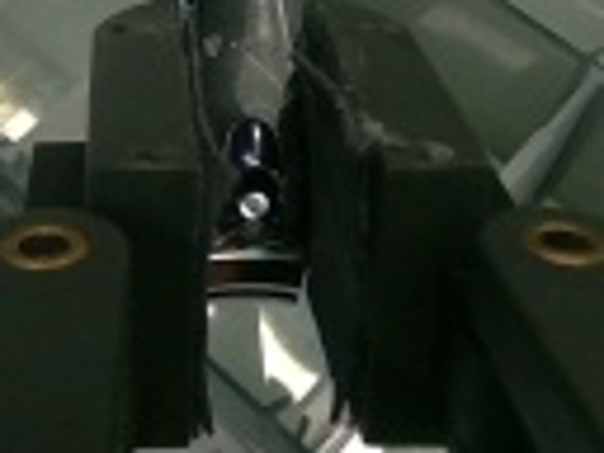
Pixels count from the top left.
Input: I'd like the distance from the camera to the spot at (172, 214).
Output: About 8.0 cm.
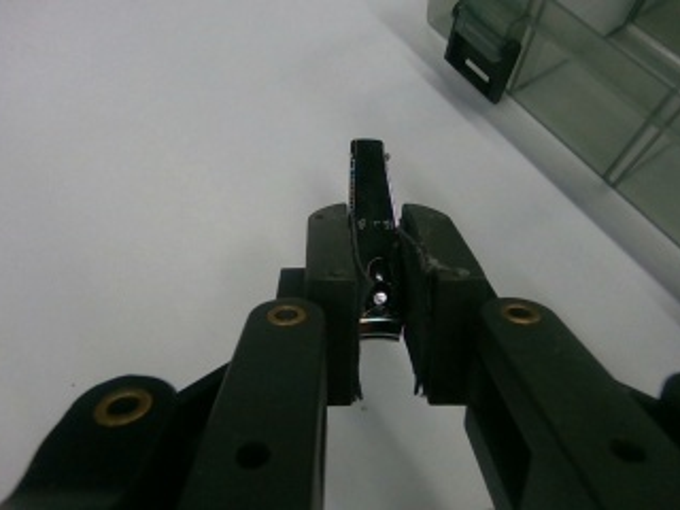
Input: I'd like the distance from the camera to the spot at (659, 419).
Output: About 6.0 cm.
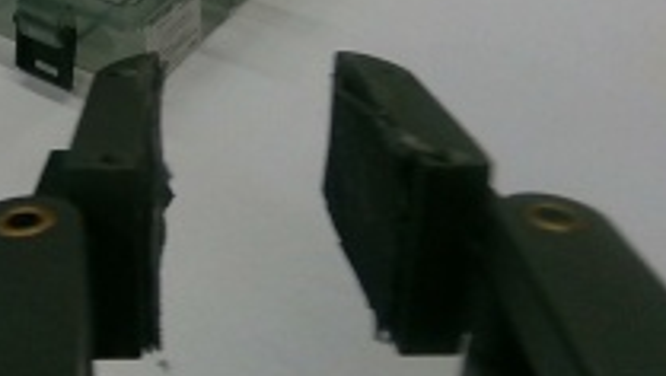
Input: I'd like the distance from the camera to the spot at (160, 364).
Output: About 18.4 cm.
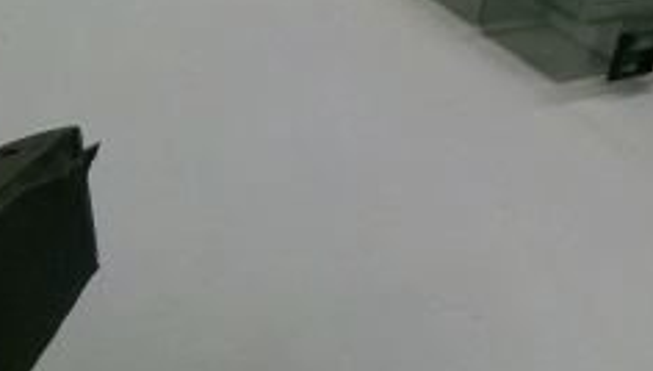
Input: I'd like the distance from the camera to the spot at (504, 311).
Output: About 17.7 cm.
